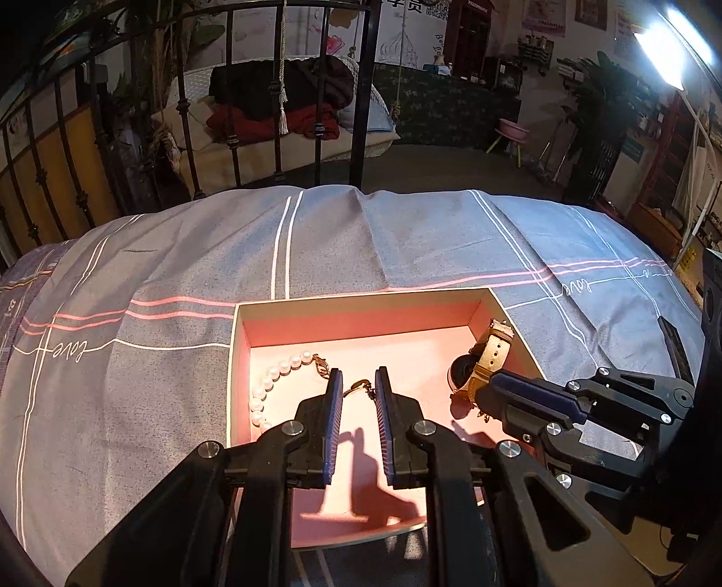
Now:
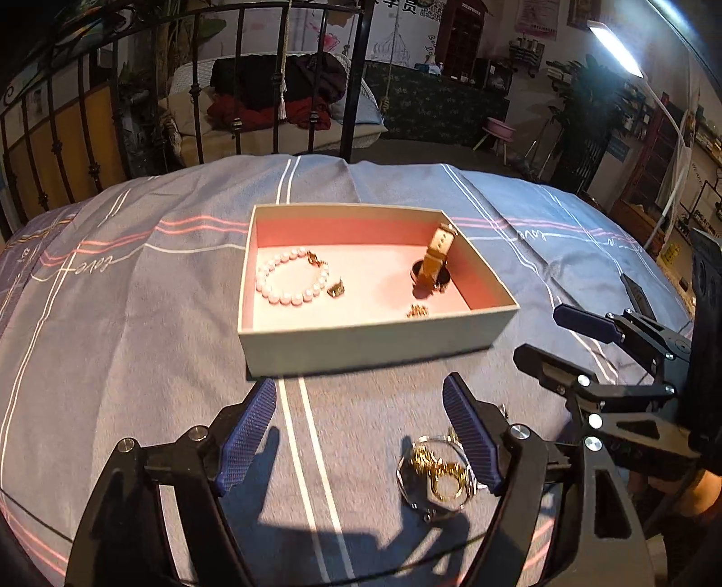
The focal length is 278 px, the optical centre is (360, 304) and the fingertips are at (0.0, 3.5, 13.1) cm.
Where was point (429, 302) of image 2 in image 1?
[469, 423]
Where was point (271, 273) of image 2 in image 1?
[269, 395]
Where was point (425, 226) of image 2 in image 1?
[466, 307]
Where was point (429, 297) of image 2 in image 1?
[469, 414]
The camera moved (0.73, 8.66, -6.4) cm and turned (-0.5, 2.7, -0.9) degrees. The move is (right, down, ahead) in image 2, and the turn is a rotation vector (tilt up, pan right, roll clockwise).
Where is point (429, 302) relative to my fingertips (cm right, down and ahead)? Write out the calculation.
Same point in image 1: (469, 423)
Lens distortion: too large to triangulate
Depth ≈ 24.8 cm
Right of the camera = (x - centre x) × depth / focal length = (429 - 360) × 24.8 / 278 = 6.2 cm
Down from the camera = (y - centre y) × depth / focal length = (302 - 304) × 24.8 / 278 = -0.2 cm
Offset = (right, down, depth) - fingertips = (6.2, -0.2, 24.8) - (0.0, 3.5, 13.1) = (6.2, -3.7, 11.7) cm
Would the fingertips close on that exact spot? no
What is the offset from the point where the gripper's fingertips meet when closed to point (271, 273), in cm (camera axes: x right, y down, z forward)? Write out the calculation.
Same point in image 1: (269, 395)
Lens distortion: small
With the camera's turn undone = (269, 395) rotated by (0.5, -2.7, 0.9) degrees = (253, 392)
Disparity in y = 392 - 273 = 119 px
Pixels from centre = 392 - 304 = 88 px
Depth = (focal length × move down - pixels from centre × move ahead) / disparity = (278 × 8.66 - 88 × (-6.4)) / 119 = (2407.48 - (-563.2)) / 119 = 2970.68 / 119 = 25.0 cm
Right of the camera ≈ -8.3 cm
Down from the camera ≈ -2.9 cm
Offset = (right, down, depth) - fingertips = (-8.3, -2.9, 25.0) - (0.0, 3.5, 13.1) = (-8.3, -6.4, 11.9) cm
Would the fingertips close on that exact spot? no
